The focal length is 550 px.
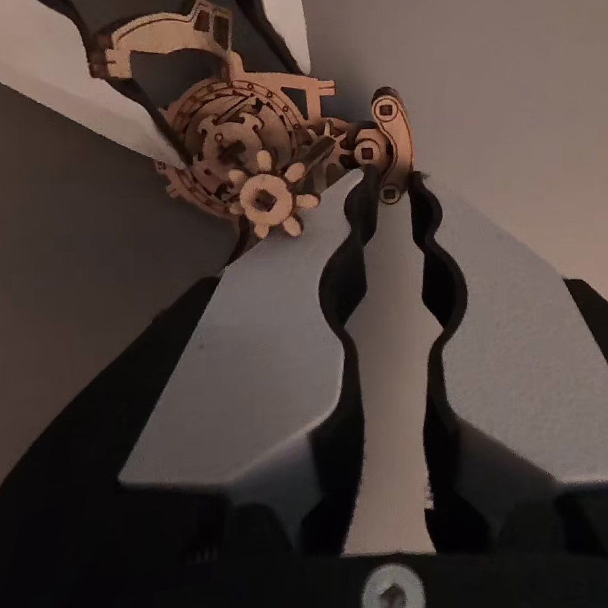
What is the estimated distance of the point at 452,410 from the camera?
0.239 ft

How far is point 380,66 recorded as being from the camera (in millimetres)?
166

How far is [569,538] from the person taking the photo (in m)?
0.062

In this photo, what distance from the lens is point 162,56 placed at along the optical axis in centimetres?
17.2

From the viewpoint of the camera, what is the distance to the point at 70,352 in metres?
0.192

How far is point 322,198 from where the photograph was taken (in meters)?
0.119

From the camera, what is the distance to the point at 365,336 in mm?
183

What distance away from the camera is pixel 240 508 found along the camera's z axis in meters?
0.068

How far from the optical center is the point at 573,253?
0.561 feet
